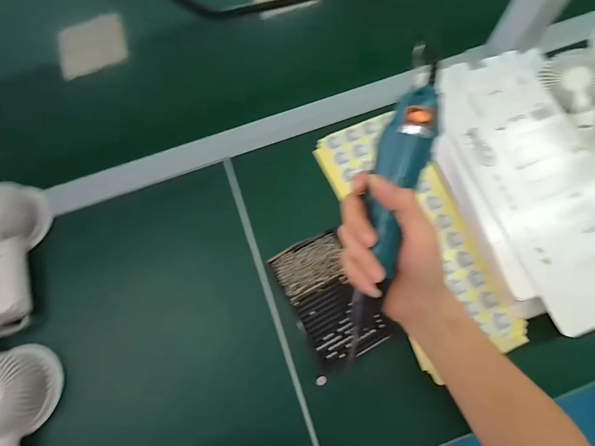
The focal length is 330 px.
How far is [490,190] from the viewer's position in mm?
371

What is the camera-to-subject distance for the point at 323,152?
441 mm

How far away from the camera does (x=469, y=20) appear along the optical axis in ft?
2.79

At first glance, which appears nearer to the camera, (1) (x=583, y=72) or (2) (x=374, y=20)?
(1) (x=583, y=72)

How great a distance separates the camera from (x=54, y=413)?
38.1 cm

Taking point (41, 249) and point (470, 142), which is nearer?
point (470, 142)

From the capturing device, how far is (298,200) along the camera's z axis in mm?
494

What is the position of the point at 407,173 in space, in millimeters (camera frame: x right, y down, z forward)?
(92, -41, 270)

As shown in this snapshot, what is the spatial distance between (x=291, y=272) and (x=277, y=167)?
16.2cm

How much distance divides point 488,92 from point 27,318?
60.9cm

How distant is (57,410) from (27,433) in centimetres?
2.9

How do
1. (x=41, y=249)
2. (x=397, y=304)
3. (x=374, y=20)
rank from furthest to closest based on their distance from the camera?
(x=374, y=20) → (x=41, y=249) → (x=397, y=304)

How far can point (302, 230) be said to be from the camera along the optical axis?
0.50 meters

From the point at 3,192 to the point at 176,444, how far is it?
1.211 ft

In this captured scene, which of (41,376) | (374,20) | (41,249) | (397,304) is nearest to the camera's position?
(397,304)

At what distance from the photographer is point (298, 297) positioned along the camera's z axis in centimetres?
38.0

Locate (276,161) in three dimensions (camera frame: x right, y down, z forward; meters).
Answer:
(-0.028, -0.086, 0.468)

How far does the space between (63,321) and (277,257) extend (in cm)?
26.3

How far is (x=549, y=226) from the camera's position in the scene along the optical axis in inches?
13.90

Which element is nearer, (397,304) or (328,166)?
(397,304)

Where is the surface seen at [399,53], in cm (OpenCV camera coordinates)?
(28.6, -47.3, 91.9)

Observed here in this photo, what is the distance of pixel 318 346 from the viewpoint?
1.189 ft
